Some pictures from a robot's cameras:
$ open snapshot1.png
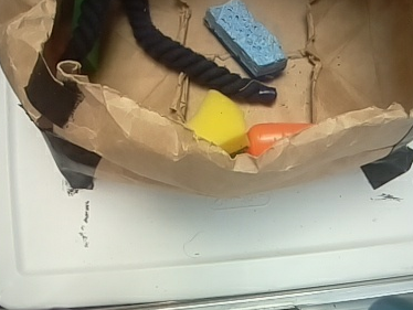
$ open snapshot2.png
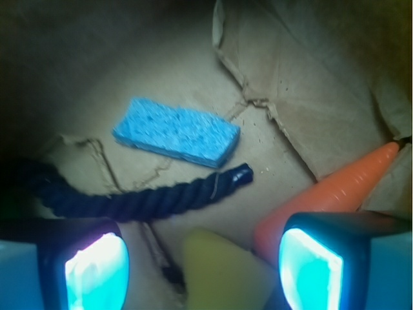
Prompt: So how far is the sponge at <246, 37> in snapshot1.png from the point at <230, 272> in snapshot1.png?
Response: 18.1 centimetres.

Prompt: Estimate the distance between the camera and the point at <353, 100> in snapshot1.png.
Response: 29.6 centimetres.

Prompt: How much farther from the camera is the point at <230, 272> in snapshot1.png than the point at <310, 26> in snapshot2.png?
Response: 14.1 centimetres.

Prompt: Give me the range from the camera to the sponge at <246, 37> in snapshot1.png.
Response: 29.2 centimetres.

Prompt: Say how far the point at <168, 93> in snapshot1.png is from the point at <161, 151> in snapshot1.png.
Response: 14.2 centimetres.

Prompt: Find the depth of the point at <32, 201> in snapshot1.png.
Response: 29.0 centimetres.

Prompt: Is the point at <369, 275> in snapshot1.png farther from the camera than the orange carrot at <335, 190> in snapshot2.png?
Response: Yes.

